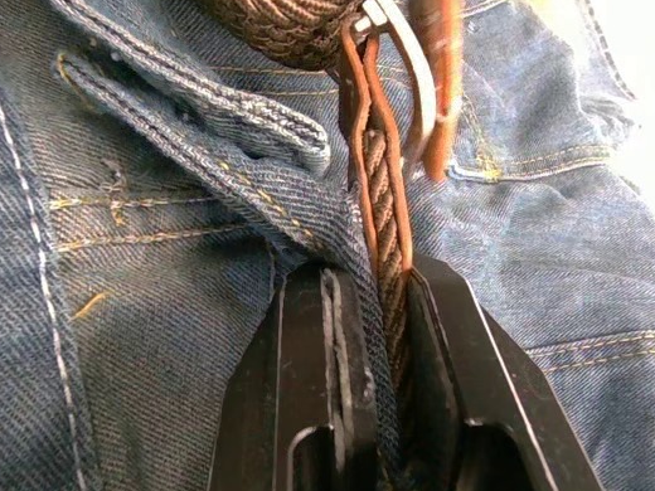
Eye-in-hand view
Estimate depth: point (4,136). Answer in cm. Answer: 8.4
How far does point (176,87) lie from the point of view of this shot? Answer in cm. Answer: 8.3
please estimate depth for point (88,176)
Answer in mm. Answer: 92
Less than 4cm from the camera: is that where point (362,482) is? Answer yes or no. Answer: No.
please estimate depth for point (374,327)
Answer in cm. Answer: 7.5
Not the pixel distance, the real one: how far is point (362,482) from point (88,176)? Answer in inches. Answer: 2.9
